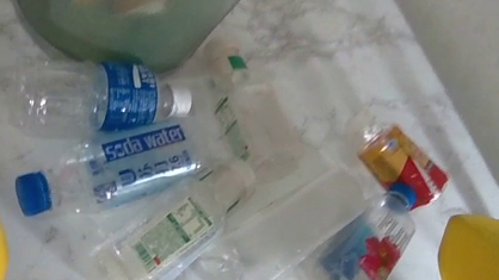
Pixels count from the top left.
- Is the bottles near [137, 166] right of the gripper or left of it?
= left
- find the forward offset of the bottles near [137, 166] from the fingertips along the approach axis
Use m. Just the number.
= 0.232
